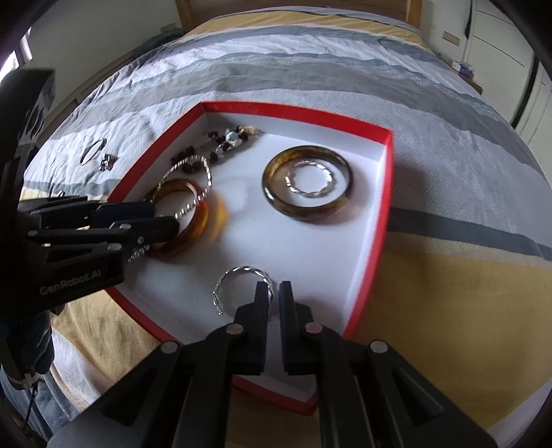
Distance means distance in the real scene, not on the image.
pixel [324, 368] to pixel [324, 62] dist: 46.0 cm
pixel [389, 245] to pixel [133, 94] dist: 64.4 cm
pixel [229, 317] to pixel [191, 66] dist: 57.3 cm
depth of pixel [191, 66]: 38.7 cm
farther object (pixel [229, 317] | pixel [232, 119]): pixel [232, 119]
nearer of pixel [324, 62] and pixel [389, 245]: pixel [389, 245]
pixel [133, 94] vs pixel [324, 368] nearer: pixel [324, 368]
